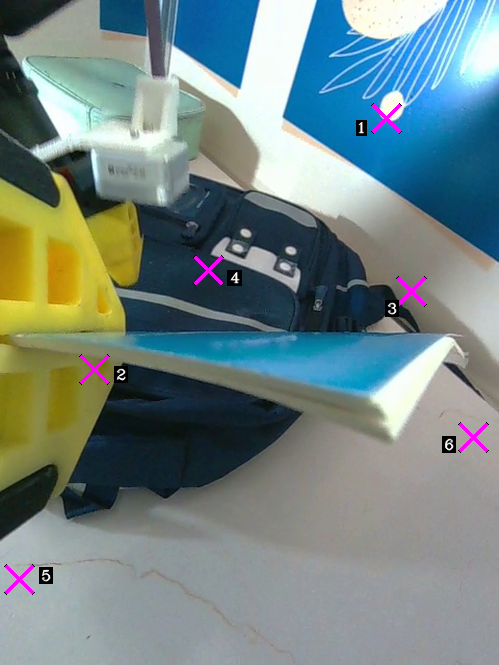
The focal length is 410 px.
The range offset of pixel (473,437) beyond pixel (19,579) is 0.188 m.
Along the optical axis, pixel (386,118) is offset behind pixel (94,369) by 0.464 m.
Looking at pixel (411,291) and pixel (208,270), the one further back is pixel (411,291).
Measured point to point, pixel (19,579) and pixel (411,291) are 0.537 m apart.
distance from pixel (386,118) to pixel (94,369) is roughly 0.586 m
